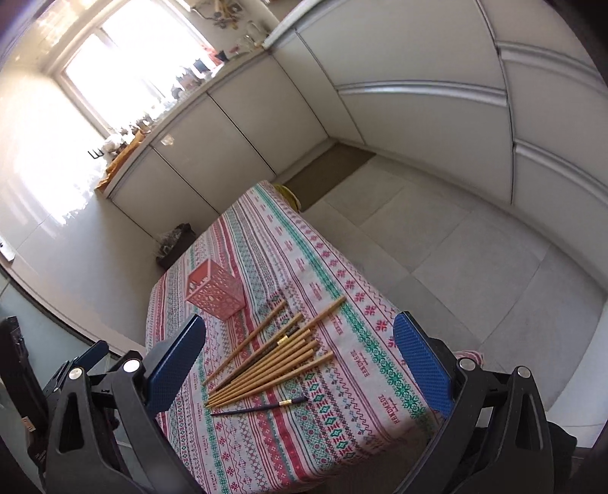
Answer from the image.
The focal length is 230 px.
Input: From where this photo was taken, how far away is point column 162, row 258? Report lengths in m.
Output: 1.086 m.
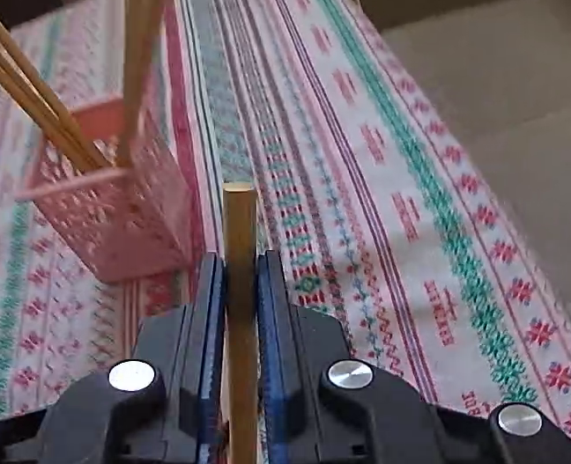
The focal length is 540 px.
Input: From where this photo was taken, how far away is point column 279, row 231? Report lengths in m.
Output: 0.368 m.
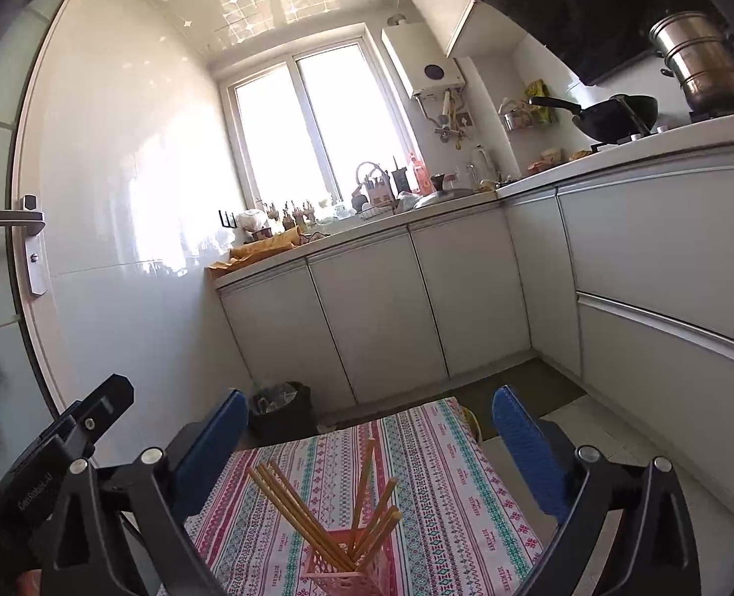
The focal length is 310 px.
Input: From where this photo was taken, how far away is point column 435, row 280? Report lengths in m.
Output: 1.147 m.
